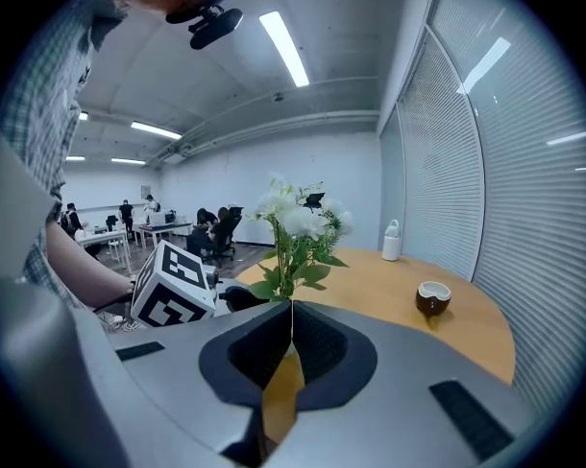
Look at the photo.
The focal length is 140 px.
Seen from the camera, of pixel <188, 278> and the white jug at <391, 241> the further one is the white jug at <391, 241>.
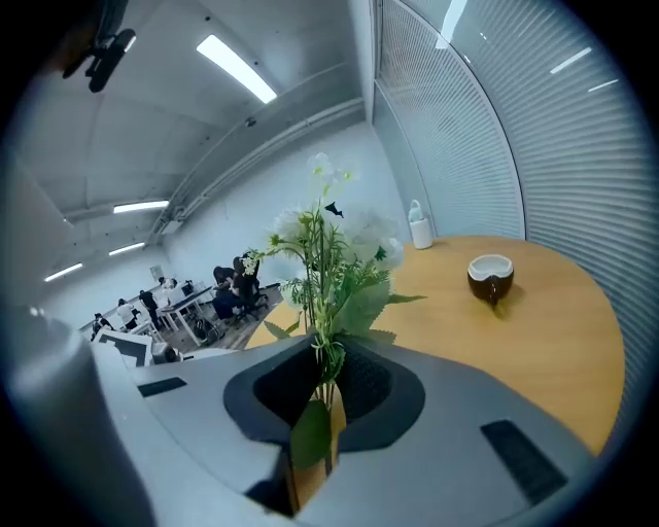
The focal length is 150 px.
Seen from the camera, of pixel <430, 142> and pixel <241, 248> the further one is pixel <241, 248>.
